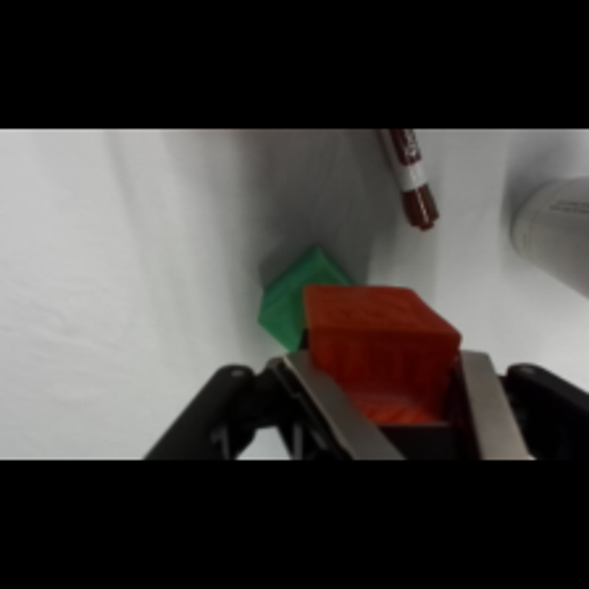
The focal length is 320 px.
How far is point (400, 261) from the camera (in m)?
0.233
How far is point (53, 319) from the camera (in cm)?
24.5
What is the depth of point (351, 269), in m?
0.235
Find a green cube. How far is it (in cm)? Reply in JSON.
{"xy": [282, 306], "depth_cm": 19.1}
